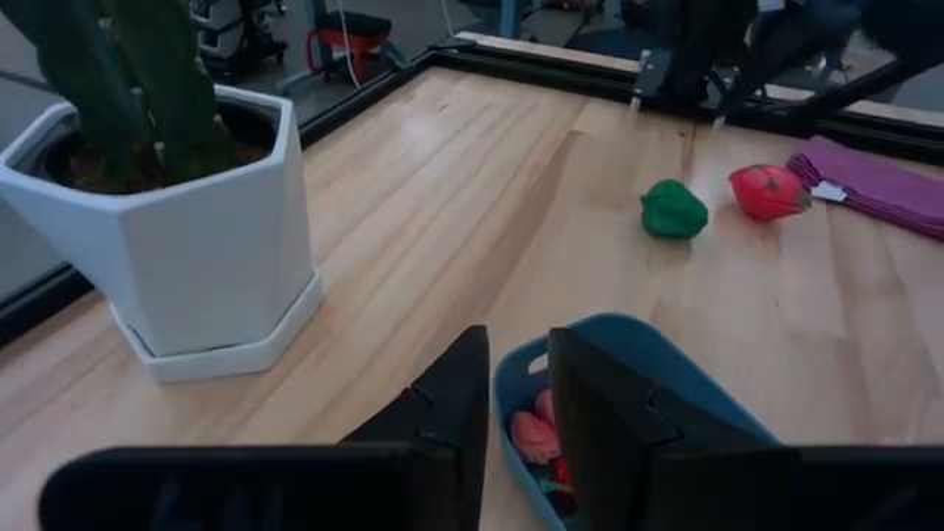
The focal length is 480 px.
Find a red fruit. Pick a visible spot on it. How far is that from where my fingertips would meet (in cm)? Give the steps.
Where the fingertips would meet: pixel (519, 353), depth ~ 11.0 cm
Red fruit: pixel (772, 196), depth ~ 42.8 cm
Ahead = object depth - fingertip depth = 42.8 - 11.0 = 31.8 cm
Right of the fingertips ~ 25.8 cm
Down from the fingertips ~ -8.5 cm
Total distance = sqrt(ahead**2 + right**2 + down**2) = sqrt(31.8**2 + 25.8**2 + (-8.5)**2) = 41.8 cm
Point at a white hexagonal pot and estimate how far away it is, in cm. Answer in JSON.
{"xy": [192, 250], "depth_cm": 23.3}
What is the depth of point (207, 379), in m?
0.297
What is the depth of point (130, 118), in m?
0.218
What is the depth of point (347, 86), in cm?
273.8
